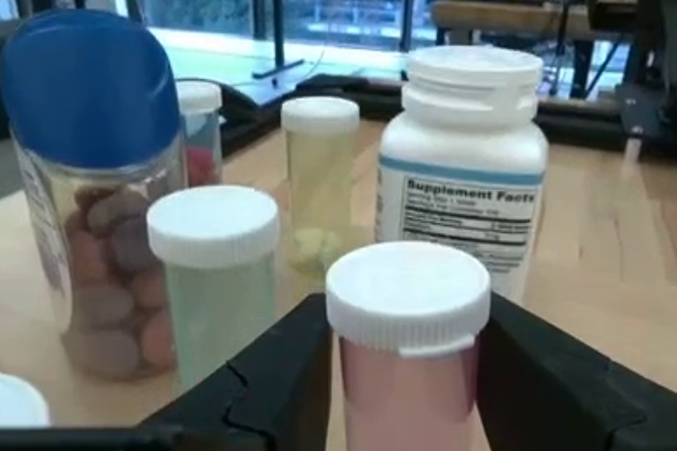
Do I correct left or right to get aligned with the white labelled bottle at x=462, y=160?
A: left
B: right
B
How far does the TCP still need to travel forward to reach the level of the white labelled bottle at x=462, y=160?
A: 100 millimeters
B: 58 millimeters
B
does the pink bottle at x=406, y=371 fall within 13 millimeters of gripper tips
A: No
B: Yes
A
